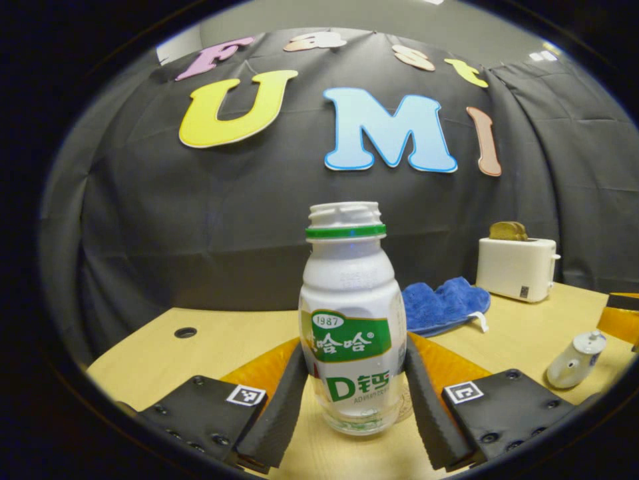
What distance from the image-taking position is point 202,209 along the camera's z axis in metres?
0.41

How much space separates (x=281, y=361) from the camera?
0.324ft

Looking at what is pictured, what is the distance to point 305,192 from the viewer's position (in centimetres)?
40.1

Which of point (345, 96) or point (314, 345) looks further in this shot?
point (345, 96)

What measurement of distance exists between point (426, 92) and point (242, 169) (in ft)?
1.75

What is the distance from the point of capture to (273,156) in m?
0.40

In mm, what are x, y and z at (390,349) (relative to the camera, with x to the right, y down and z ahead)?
(31, 59, 84)

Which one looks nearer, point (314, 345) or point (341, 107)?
point (314, 345)

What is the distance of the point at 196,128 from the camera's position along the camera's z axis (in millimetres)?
396

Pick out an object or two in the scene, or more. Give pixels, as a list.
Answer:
- uncapped water bottle (351, 320)
- table (224, 340)

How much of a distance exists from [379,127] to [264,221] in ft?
1.09

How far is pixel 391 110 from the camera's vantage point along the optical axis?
394mm

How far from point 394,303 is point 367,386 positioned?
0.05 m

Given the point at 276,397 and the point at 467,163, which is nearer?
the point at 276,397

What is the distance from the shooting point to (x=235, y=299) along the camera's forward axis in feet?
1.36

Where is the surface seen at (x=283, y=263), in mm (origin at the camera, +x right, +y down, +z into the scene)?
(-70, 51, 406)

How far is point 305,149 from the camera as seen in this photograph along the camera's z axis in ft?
1.31

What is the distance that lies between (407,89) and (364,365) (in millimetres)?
644
